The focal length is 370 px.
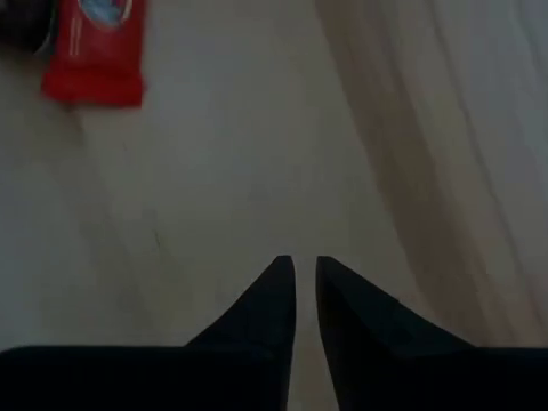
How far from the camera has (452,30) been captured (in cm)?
16.4

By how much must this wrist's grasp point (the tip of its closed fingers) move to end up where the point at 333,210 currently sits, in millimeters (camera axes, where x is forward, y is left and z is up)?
(51, -15, 17)

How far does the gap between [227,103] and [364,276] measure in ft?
0.31

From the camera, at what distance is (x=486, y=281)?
0.17m

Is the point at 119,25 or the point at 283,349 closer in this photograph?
the point at 283,349

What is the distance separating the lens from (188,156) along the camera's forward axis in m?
0.16

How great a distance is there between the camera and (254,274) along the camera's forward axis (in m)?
0.16

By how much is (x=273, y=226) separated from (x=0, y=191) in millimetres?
112

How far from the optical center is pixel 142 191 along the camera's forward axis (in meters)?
0.15

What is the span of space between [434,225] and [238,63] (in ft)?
0.36

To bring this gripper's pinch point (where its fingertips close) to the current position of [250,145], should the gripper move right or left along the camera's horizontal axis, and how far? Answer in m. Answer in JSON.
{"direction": "left", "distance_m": 0.020}

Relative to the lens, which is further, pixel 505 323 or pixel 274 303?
pixel 505 323

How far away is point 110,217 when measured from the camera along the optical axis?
153 millimetres

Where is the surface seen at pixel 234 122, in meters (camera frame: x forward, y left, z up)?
(0.157, 0.017, 0.035)

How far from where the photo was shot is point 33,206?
15.1 cm

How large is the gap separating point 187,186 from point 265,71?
0.06 metres

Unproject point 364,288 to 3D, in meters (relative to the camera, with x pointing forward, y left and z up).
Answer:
(0.082, -0.020, -0.018)

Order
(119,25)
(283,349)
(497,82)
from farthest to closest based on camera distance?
(497,82)
(119,25)
(283,349)

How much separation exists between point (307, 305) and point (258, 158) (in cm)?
6.7

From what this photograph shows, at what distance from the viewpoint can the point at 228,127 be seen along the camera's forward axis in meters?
0.16

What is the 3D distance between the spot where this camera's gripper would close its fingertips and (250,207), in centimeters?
5.6

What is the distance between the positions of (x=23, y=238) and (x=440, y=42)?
19.6cm

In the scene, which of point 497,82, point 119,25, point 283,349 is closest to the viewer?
point 283,349

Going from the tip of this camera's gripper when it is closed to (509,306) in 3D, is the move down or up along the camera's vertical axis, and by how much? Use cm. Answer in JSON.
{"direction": "down", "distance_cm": 2.7}

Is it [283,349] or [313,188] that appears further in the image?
[313,188]

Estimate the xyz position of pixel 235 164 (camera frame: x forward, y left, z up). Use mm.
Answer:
(157, 16, 17)

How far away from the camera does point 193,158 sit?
0.16m
